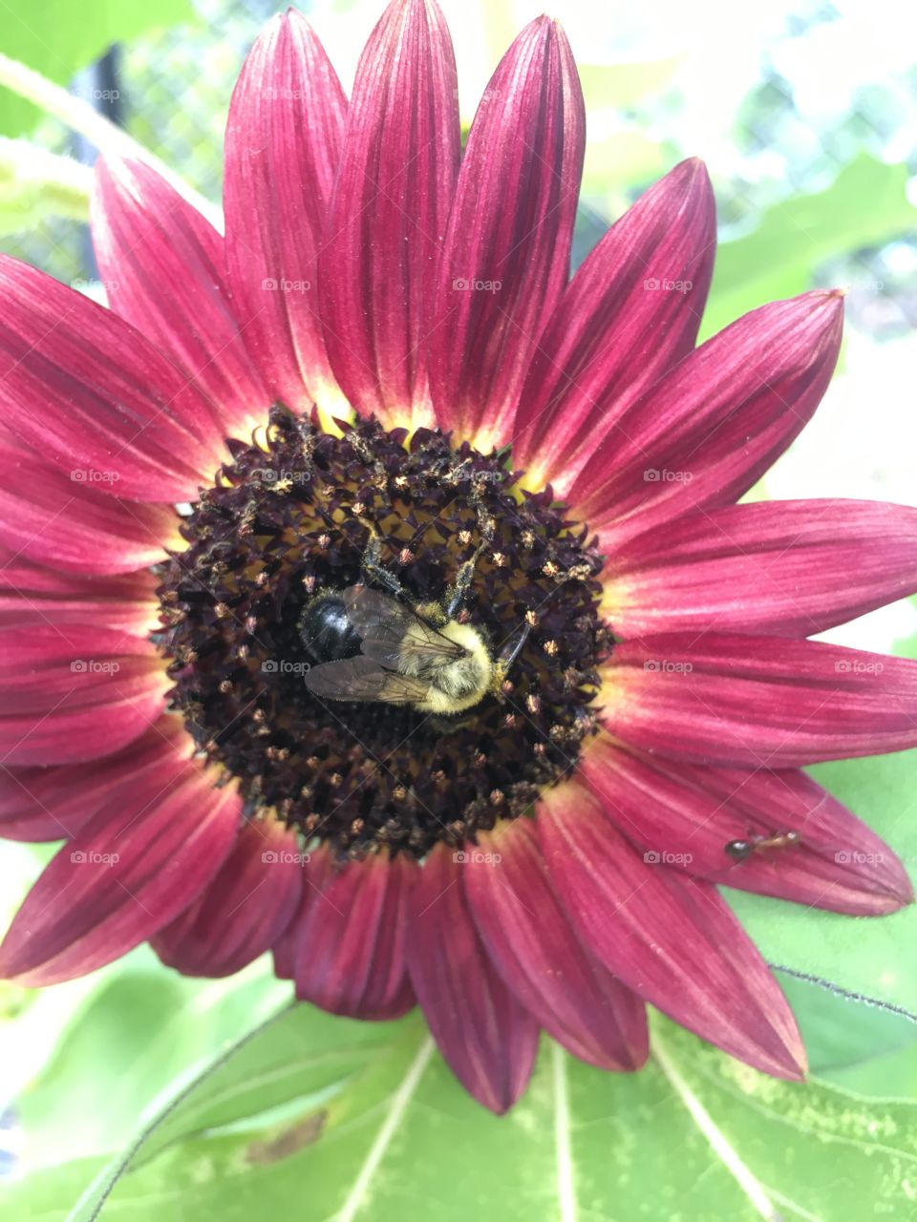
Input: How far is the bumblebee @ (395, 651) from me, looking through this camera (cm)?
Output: 16.0
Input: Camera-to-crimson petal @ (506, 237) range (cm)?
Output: 14.1
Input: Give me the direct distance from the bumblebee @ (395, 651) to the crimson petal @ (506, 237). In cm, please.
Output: 4.0
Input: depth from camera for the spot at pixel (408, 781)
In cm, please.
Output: 16.1
